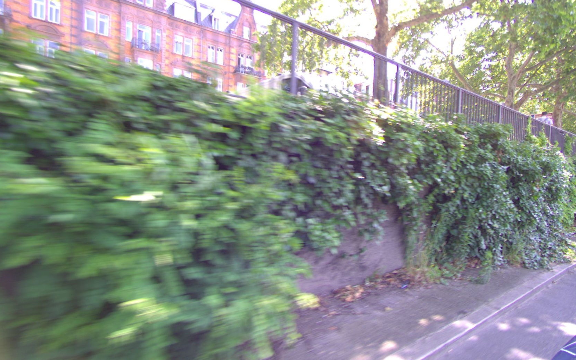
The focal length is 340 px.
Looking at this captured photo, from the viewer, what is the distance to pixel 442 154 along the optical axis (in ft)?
15.0

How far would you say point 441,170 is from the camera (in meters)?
4.50

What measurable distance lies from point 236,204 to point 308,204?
0.98 meters

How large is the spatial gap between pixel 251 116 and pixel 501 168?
537 centimetres

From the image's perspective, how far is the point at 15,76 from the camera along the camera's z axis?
1.83 m

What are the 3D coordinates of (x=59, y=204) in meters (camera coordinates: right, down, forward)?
(-1.07, 0.11, 1.64)

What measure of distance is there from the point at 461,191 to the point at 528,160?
2003mm

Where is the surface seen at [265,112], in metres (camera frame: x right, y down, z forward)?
(-0.17, -0.51, 2.72)

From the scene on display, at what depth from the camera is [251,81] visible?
2410 mm

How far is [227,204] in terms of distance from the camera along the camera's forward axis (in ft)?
7.66

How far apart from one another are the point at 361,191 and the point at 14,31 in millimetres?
3067

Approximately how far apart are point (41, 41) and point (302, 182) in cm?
215

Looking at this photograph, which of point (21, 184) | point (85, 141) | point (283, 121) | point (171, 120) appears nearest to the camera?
point (21, 184)

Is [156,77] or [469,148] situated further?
[469,148]

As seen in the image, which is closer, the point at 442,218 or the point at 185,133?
the point at 185,133

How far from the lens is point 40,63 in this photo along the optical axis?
2.11 meters

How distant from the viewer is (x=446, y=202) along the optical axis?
5.05 m

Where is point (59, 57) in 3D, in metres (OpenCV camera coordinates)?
(-1.37, -0.71, 2.09)

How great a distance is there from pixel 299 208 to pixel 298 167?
41cm

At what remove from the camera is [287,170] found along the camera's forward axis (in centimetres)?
295

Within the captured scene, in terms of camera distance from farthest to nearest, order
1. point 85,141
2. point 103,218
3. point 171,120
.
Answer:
point 171,120 > point 103,218 > point 85,141

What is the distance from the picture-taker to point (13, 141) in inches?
72.3

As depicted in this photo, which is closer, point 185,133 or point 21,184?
point 21,184
